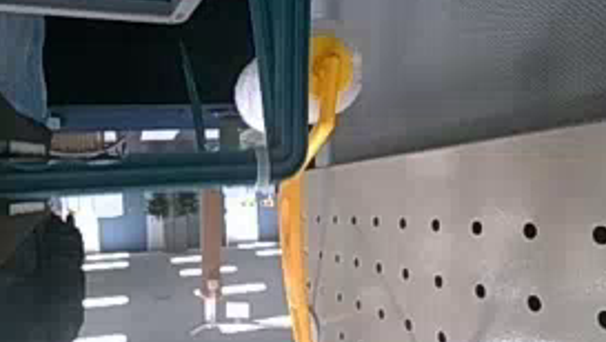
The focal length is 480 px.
### In this picture, how far from the camera is the teal bar seen at column 123, row 176? No need to be exact. Don't use digits.
Twelve centimetres.

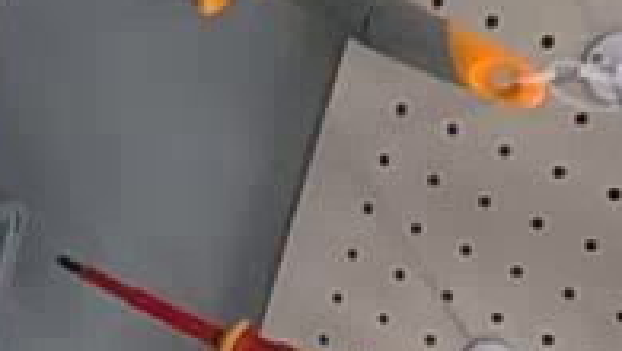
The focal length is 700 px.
### In this picture, how far from the camera is the surface at column 11, row 116? No need to be exact. Don't use digits.
Fifty-one centimetres.

